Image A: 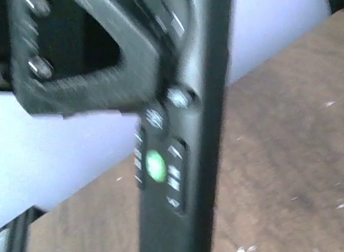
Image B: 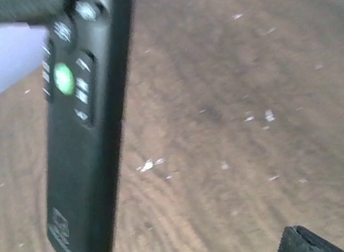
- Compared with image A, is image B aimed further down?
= yes
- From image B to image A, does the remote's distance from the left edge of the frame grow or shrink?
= grow
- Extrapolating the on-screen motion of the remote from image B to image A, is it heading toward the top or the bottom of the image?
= the bottom
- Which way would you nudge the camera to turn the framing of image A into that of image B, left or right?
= right
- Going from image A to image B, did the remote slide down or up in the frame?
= up
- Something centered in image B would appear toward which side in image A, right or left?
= right
